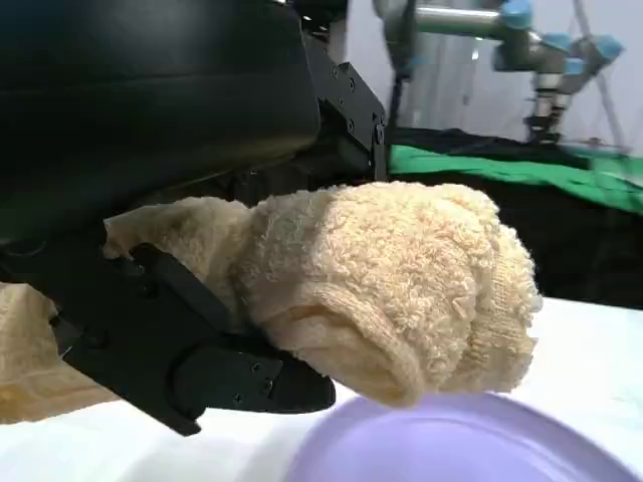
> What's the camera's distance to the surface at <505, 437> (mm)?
256 millimeters.
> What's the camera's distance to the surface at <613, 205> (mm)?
710 millimeters.
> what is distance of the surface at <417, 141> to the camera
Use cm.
113.9 centimeters.
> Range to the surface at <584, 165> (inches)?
42.2 inches.
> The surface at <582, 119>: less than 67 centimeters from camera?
No.
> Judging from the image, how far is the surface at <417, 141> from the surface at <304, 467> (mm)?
1043 millimeters.
